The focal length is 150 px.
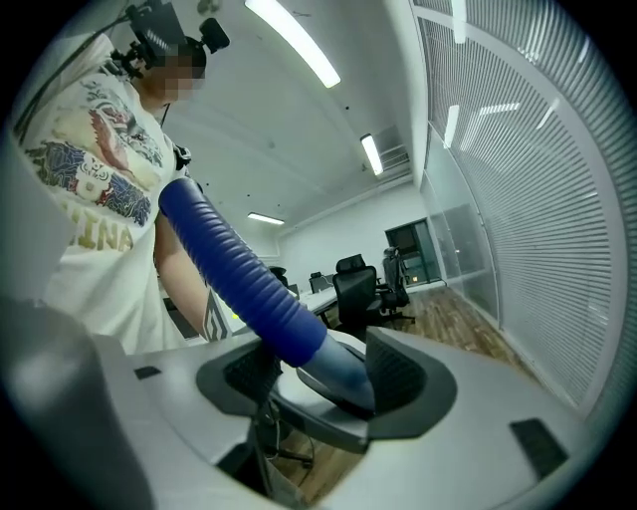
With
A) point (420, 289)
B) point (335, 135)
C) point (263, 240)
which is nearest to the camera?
point (335, 135)

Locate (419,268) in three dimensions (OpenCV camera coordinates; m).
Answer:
(2.806, 0.359, 3.877)

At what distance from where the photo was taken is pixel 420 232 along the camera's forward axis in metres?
3.774

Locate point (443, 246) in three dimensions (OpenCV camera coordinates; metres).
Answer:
(2.690, -0.208, 2.799)

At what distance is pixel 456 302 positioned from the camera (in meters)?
2.125

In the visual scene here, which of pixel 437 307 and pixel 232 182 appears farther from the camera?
pixel 232 182

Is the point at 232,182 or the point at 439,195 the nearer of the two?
the point at 439,195

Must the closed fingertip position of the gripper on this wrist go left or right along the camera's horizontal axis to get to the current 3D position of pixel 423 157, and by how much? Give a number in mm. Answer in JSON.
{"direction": "right", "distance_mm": 1715}

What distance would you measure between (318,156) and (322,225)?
219.0cm

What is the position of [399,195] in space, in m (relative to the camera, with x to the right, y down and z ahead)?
(2.178, -1.685, 3.778)

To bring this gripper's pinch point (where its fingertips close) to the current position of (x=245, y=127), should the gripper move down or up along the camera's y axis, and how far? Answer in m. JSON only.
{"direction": "up", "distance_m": 2.216}

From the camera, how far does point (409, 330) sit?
6.125ft

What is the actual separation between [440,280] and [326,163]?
434.6 cm

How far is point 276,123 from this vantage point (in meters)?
2.039

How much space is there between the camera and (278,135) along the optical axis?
2306 mm

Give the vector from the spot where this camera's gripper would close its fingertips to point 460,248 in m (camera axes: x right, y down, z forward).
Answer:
(2.159, -0.168, 1.744)

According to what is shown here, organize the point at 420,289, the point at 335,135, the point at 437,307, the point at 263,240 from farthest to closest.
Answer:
the point at 263,240, the point at 420,289, the point at 335,135, the point at 437,307

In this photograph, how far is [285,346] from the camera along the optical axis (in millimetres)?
72

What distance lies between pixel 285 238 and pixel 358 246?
2789 millimetres

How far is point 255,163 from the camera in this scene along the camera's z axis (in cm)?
275.4

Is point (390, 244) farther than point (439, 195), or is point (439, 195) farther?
point (390, 244)

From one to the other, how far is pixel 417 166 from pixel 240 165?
3.680m

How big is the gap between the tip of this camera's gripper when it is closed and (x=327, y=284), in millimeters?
2852

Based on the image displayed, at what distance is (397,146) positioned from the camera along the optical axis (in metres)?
2.469

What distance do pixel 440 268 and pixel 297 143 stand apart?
4.655 m

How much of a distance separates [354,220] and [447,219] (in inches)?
103.38

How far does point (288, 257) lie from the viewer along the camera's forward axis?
219.02 inches
